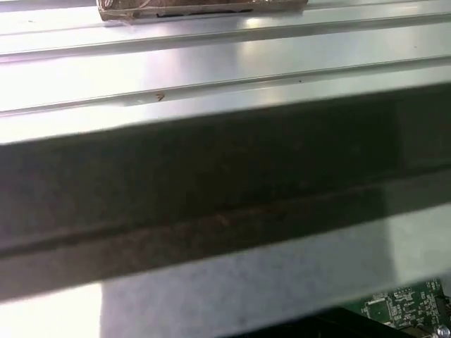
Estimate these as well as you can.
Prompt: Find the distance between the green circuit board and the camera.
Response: About 19 cm.

